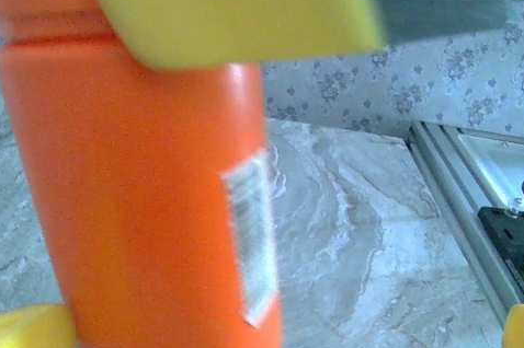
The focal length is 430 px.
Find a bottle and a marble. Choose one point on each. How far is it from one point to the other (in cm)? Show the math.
Bottle: pixel (144, 161), depth ≈ 7.5 cm
Marble: pixel (393, 332), depth ≈ 32.1 cm
Offset across the image ≈ 16.4 cm
Depth offset = 32.1 - 7.5 = 24.6 cm
Straight-line distance = sqrt(offset across the image^2 + depth offset^2) = sqrt(16.4^2 + 24.6^2) = 29.6 cm
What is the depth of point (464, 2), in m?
0.065
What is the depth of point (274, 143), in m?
0.521
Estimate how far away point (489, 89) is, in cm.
63.4
